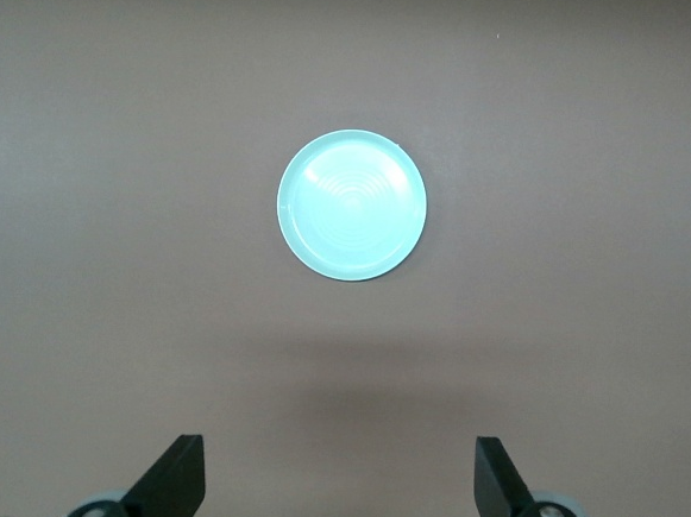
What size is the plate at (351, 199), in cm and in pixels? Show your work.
True size ≈ 18.6 cm
Opposite edges: (352, 130), (352, 279)
Apparent size = 279 − 130 = 149 px
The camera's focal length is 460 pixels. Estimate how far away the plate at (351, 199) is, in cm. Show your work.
Distance = focal length × true size ÷ apparent size = 460 × 18.6 ÷ 149 = 57.4 cm
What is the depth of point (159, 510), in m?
0.12
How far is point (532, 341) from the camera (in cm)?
58.1
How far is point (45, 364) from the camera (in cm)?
62.7
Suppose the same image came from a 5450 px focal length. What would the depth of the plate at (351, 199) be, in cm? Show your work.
Distance = focal length × true size ÷ apparent size = 5450 × 18.6 ÷ 149 = 680.3 cm
